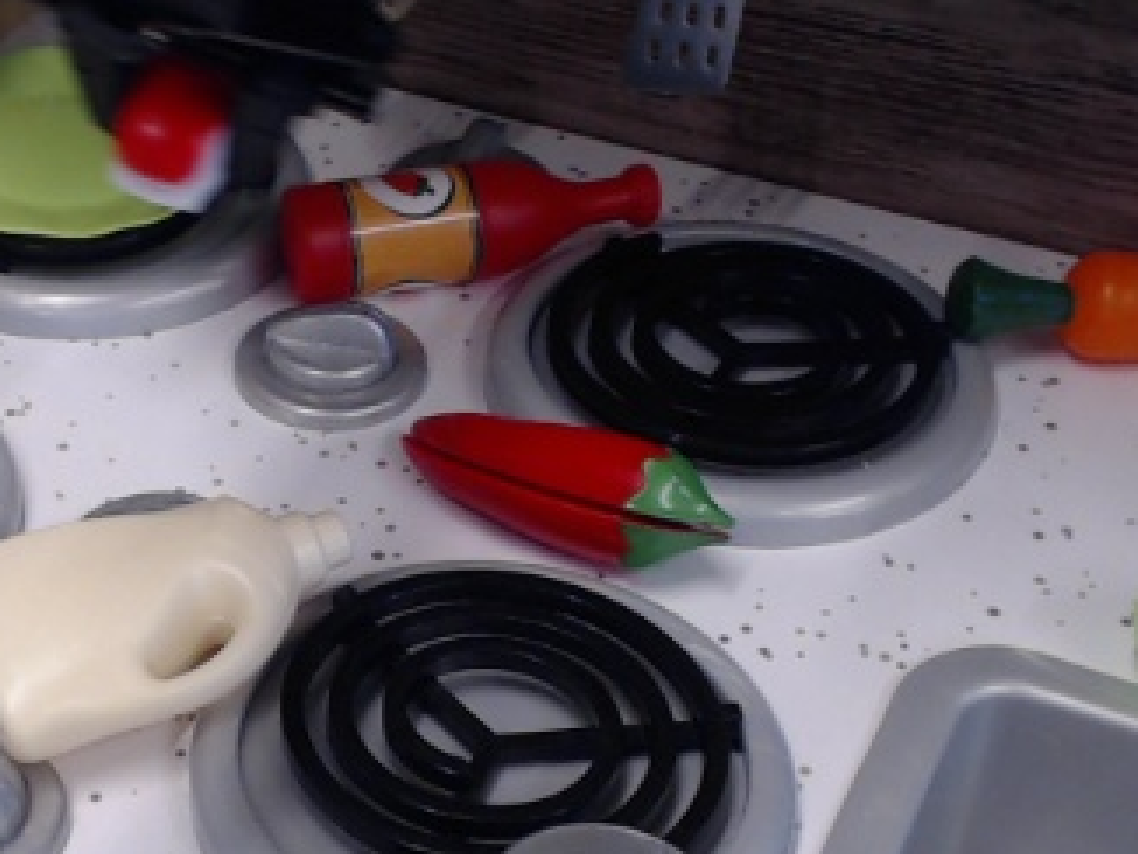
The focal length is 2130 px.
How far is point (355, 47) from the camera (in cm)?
51.5
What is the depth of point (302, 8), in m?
0.516
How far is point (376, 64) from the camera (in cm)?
51.6
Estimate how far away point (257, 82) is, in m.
0.530
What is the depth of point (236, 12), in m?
0.505
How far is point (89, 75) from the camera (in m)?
0.548
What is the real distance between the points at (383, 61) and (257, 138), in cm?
4.8
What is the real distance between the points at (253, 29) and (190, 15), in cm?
1.5
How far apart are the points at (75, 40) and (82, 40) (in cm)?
0.2
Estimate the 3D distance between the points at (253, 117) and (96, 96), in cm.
4.6
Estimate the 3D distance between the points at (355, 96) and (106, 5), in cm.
6.6
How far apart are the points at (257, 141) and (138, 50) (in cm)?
5.0
